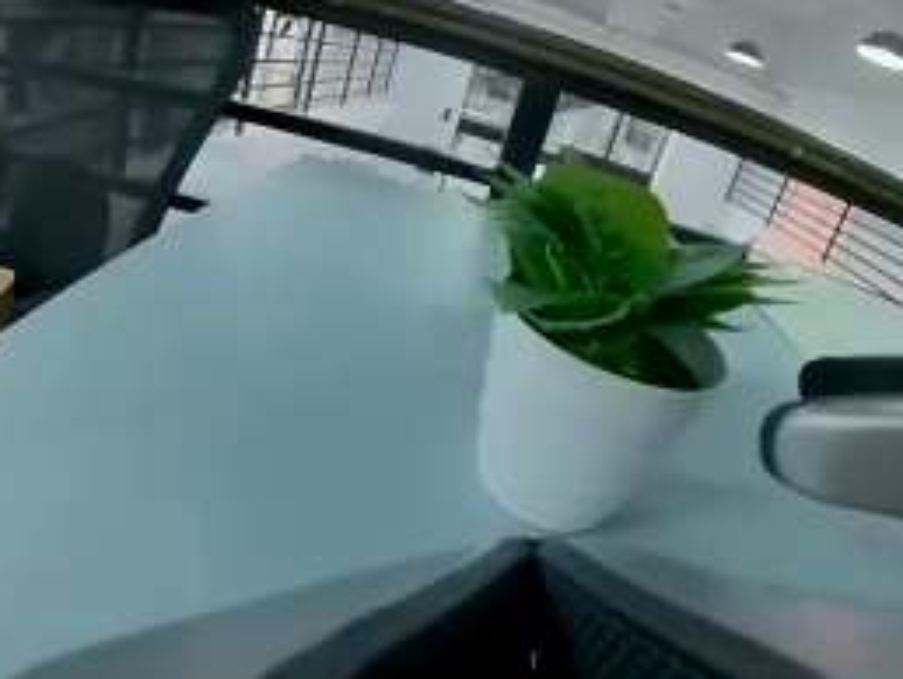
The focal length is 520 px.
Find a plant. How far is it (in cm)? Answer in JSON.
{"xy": [600, 278], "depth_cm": 19.6}
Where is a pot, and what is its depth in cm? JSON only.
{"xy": [575, 435], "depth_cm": 20.0}
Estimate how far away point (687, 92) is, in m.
0.77
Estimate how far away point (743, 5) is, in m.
5.89
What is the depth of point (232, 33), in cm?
58.2
